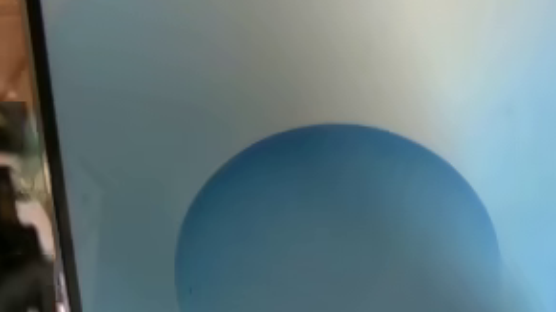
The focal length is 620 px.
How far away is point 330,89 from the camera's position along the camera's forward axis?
71 mm

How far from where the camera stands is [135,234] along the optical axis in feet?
0.251

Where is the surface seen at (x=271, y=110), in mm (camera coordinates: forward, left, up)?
(73, 1, 5)

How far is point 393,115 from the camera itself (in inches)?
2.81

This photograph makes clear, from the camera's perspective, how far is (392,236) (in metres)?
0.075

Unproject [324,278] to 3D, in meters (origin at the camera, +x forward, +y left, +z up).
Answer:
(0.078, -0.006, -0.016)

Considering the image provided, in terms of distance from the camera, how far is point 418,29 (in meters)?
0.069

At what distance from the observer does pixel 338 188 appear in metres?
0.074

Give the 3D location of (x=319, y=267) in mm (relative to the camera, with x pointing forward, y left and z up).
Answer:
(77, -5, -14)

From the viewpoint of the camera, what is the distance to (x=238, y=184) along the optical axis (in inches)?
2.95

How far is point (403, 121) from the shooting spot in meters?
0.071

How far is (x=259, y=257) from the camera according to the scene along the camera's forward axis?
77mm

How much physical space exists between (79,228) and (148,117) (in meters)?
0.016

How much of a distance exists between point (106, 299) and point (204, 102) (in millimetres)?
28

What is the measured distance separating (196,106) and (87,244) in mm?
22

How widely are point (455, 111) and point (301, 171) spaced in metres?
0.019

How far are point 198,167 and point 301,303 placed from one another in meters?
0.022

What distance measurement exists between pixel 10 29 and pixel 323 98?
84.6cm
